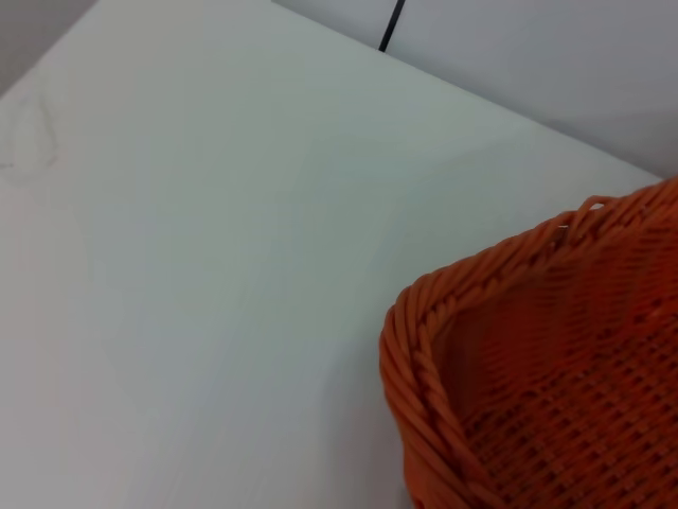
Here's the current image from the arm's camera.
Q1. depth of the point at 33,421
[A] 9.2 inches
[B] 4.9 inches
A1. A

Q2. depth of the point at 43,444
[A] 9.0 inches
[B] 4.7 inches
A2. A

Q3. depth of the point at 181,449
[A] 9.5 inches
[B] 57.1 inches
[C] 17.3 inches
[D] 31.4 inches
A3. A

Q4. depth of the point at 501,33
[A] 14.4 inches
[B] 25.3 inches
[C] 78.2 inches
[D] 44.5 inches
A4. A

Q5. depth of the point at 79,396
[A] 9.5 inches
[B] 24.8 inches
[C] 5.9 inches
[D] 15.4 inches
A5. A

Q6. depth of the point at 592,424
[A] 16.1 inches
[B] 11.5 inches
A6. B

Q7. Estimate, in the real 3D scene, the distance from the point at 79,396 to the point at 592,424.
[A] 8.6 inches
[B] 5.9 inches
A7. A

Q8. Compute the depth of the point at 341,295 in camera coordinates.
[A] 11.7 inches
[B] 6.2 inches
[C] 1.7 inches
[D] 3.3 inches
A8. A

